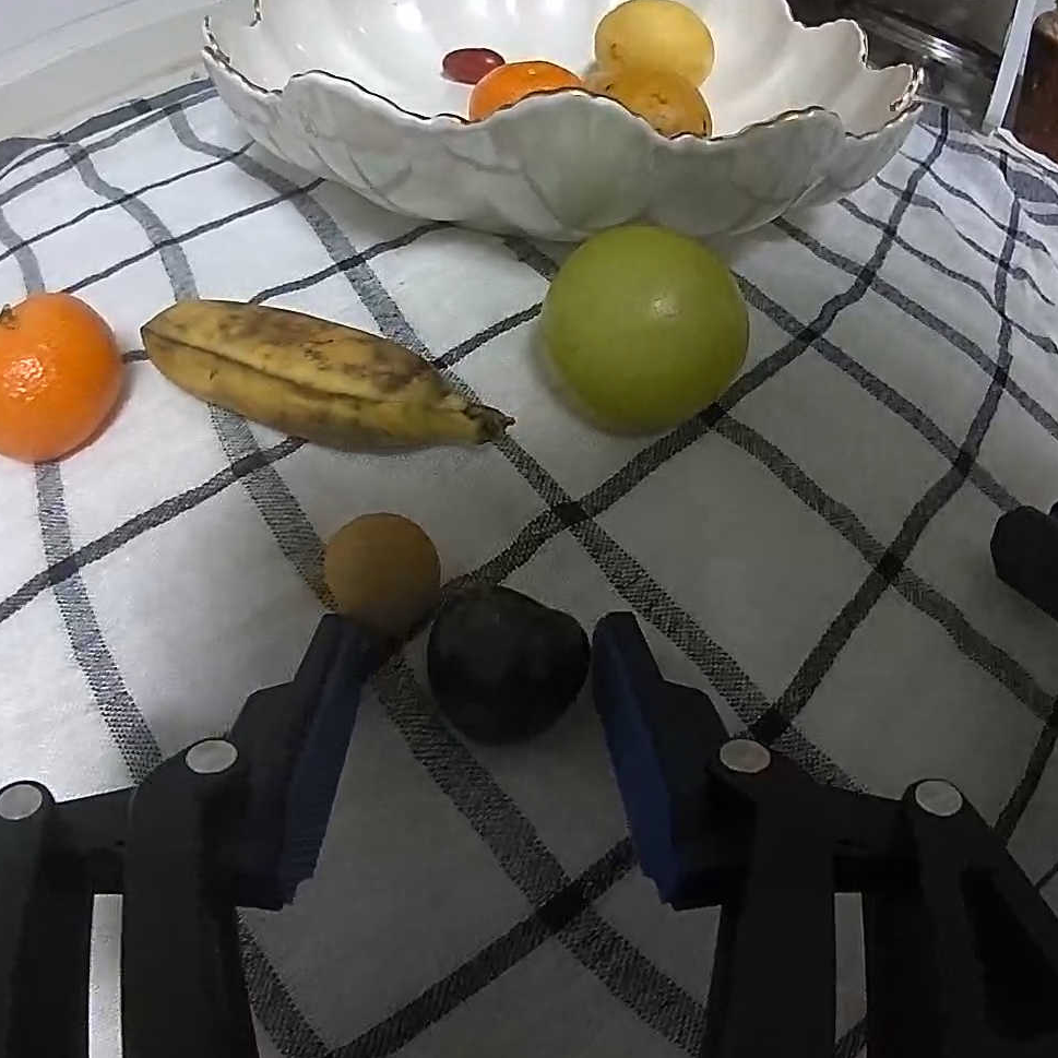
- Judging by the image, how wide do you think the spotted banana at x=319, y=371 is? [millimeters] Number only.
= 28
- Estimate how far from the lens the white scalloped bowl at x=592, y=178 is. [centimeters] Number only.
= 16
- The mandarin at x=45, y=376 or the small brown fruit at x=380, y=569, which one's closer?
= small brown fruit
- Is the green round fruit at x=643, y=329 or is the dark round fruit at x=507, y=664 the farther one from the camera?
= green round fruit
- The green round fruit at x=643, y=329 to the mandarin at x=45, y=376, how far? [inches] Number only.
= 6
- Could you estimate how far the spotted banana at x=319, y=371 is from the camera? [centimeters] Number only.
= 14
